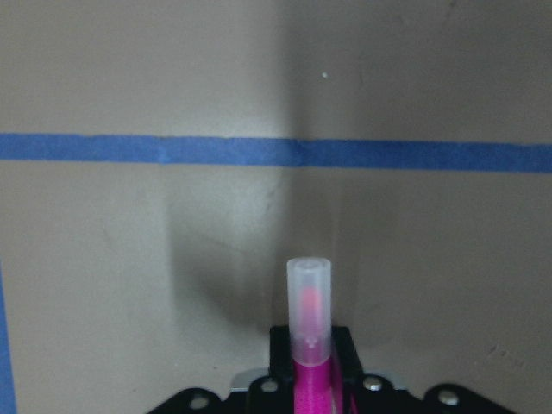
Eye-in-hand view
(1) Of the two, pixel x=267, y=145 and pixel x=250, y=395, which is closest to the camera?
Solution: pixel x=250, y=395
